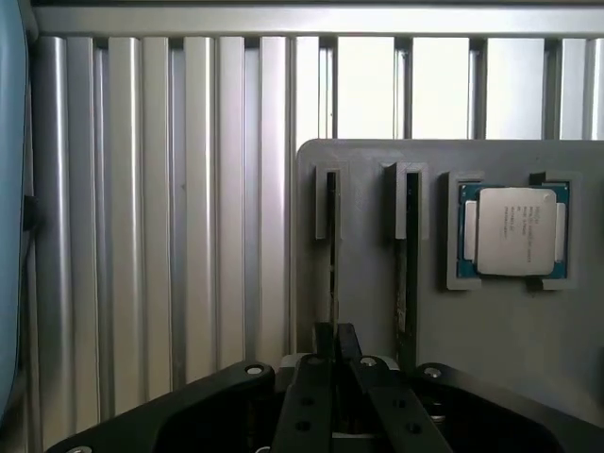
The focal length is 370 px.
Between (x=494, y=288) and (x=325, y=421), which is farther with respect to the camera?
(x=494, y=288)

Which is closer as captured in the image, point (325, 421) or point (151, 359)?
point (325, 421)

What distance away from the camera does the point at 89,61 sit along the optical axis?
0.642 feet

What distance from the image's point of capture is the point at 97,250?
0.656 ft

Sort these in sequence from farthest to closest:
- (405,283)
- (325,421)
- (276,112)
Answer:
1. (276,112)
2. (405,283)
3. (325,421)

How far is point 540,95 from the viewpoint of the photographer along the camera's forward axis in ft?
0.641

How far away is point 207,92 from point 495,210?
158 millimetres

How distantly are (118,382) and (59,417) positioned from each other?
3.8 cm

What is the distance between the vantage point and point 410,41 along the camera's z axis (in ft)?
0.647

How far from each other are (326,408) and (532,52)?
21.1 cm

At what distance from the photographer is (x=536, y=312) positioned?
19.1 cm

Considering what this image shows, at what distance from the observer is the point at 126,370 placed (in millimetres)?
200

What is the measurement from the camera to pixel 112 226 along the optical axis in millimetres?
199

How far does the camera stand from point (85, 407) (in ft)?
0.657

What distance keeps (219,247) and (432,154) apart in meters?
0.121

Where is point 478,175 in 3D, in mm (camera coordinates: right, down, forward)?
(85, -27, 178)

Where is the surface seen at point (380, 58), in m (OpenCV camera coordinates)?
(0.042, -0.091, 0.195)
